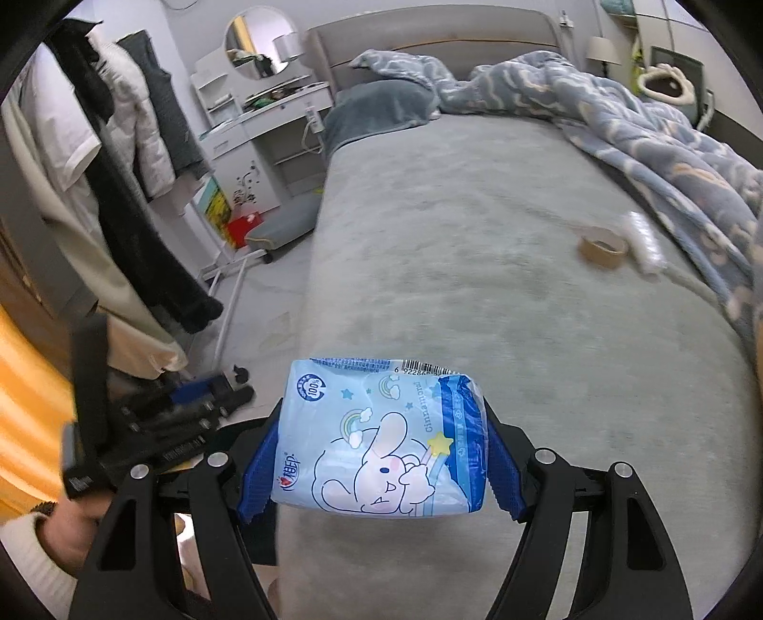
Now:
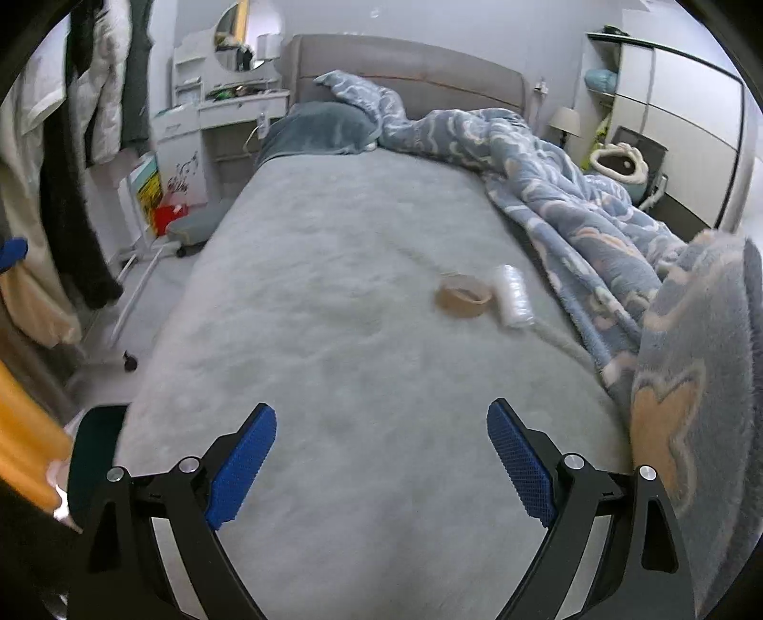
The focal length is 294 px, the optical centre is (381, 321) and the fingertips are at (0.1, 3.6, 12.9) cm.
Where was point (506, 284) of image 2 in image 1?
[636, 231]
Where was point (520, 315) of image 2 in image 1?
[655, 260]
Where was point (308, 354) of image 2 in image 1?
[489, 329]
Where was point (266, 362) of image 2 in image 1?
[449, 345]
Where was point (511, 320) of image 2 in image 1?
[648, 266]
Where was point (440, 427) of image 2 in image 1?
[623, 380]
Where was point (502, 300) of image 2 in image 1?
[637, 248]
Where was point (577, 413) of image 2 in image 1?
[716, 350]
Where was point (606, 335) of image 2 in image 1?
[722, 271]
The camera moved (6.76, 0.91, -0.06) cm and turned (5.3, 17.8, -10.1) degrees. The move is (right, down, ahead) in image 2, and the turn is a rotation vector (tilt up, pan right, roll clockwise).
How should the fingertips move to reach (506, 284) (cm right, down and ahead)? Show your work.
In image 1: (636, 231)
Lens distortion: too large to triangulate
Estimated depth ≈ 27.7 cm
Right of the camera ≈ 12.7 cm
Down from the camera ≈ -3.7 cm
Offset = (right, down, depth) − fingertips = (12.7, -3.7, 27.7) − (0.1, 3.6, 12.9) = (12.6, -7.3, 14.8) cm
Is that point where the fingertips would close? no
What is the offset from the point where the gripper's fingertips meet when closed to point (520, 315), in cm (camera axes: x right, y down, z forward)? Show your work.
In image 1: (655, 260)
Lens distortion: too large to triangulate
Estimated depth ≈ 26.3 cm
Right of the camera ≈ 13.6 cm
Down from the camera ≈ -0.6 cm
Offset = (right, down, depth) − fingertips = (13.6, -0.6, 26.3) − (0.1, 3.6, 12.9) = (13.5, -4.2, 13.4) cm
Is that point where the fingertips would close? no
